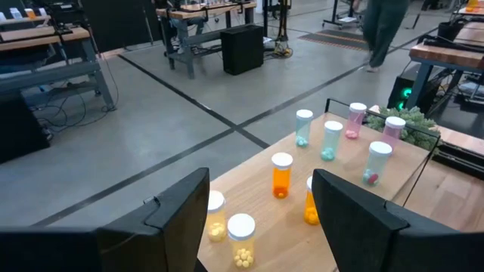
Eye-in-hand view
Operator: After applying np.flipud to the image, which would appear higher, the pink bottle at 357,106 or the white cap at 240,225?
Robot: The white cap.
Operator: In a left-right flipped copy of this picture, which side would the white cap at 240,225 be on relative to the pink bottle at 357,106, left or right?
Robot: Right.
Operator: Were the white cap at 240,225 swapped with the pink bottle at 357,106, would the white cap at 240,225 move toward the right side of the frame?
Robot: Yes.
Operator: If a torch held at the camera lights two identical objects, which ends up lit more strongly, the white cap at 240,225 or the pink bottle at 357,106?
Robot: The white cap.
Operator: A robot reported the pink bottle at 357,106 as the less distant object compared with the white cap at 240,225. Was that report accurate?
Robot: No.
